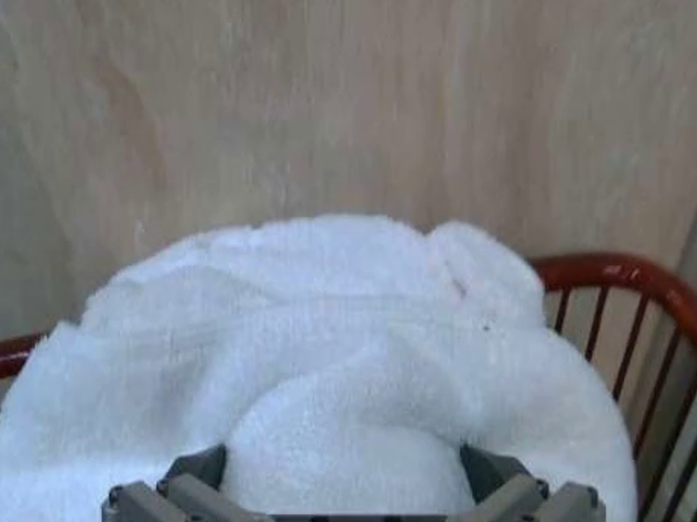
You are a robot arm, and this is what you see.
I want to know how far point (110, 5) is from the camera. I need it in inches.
Roughly 8.8 in from the viewpoint.

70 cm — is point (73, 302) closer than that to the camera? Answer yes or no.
yes

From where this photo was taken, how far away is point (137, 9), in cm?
That's 22.7 cm.

